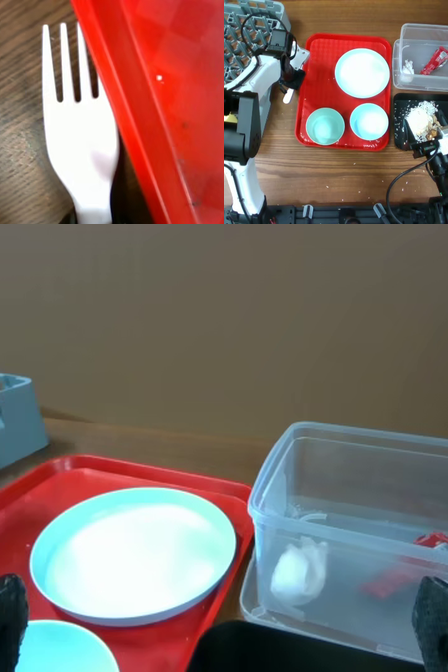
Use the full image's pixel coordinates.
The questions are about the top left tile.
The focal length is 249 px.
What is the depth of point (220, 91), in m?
0.087
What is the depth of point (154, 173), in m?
0.079
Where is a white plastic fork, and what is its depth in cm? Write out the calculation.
Position in the image: (80, 138)
Edges: (47, 153), (118, 145)
Apparent size = √((118 - 47)² + (153 - 145)²) = 71 px
Real size ≈ 2.4 cm
Depth = focal length · real size / apparent size = 249 · 2.4 / 71 = 8.4 cm
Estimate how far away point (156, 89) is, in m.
0.087
